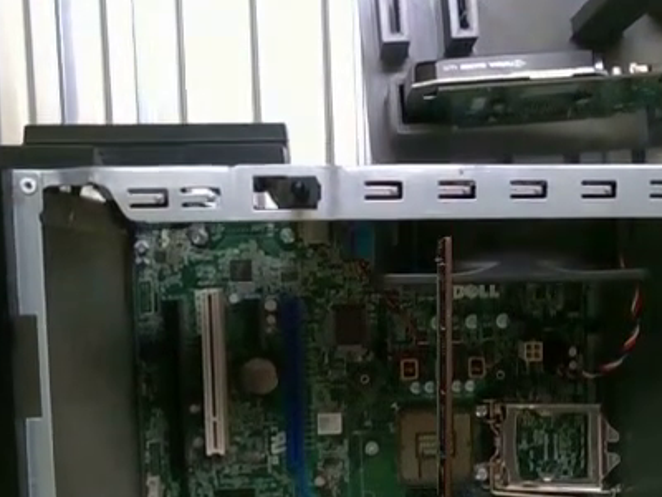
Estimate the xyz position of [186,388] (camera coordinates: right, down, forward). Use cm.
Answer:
(-7.6, 7.4, 35.0)

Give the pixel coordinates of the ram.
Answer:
[442, 385]

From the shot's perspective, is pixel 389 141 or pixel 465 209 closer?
pixel 465 209

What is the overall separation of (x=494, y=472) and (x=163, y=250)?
216 millimetres

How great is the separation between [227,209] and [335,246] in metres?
0.162

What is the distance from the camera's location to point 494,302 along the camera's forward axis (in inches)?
13.85

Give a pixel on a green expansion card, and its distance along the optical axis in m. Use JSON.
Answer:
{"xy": [563, 88], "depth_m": 0.297}

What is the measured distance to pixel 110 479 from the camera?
0.318 meters

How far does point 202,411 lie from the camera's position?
34.9cm

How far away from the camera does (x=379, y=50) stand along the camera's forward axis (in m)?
0.358

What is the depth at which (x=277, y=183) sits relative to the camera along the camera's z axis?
19.9cm

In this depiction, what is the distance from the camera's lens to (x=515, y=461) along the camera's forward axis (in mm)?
341

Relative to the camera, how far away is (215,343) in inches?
13.42

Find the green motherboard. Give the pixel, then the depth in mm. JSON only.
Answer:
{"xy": [348, 400], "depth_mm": 352}

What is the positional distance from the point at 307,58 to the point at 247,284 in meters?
0.127

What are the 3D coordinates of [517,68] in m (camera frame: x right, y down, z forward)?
(0.083, -0.080, 0.291)

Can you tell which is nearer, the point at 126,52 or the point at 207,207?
the point at 207,207

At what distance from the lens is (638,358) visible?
305mm

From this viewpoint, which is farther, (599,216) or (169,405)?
(169,405)

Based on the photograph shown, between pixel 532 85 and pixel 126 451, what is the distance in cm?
26.8
